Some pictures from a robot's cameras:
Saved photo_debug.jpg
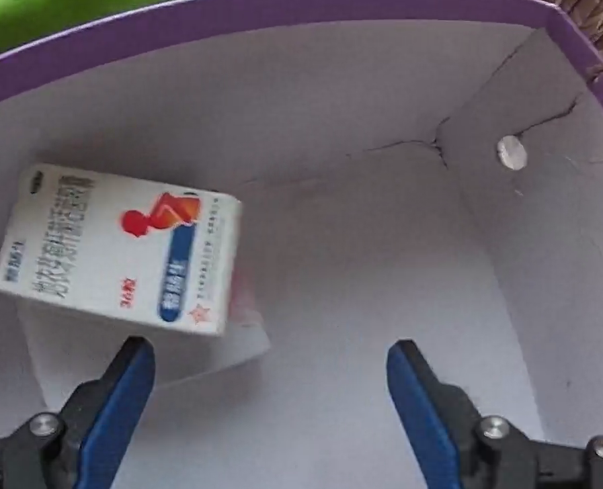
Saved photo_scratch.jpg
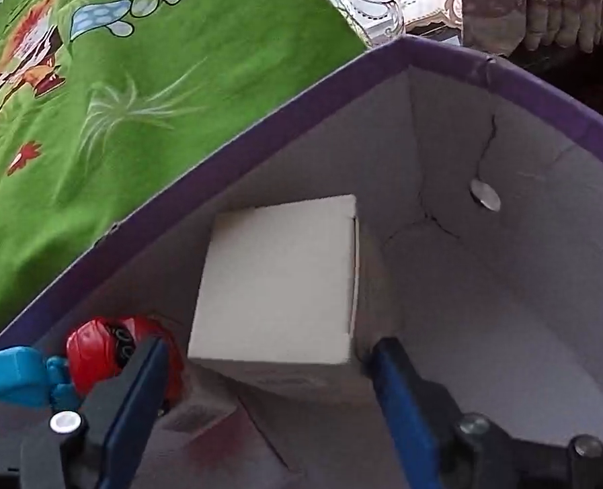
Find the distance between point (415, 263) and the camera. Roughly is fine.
21 centimetres.
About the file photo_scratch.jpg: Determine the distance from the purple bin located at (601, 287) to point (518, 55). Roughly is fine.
87 centimetres.
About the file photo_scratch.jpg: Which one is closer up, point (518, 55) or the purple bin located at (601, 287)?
The purple bin located at (601, 287).
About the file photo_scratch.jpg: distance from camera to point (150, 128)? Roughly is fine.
16 centimetres.
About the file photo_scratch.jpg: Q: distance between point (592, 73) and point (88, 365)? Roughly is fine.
111 centimetres.
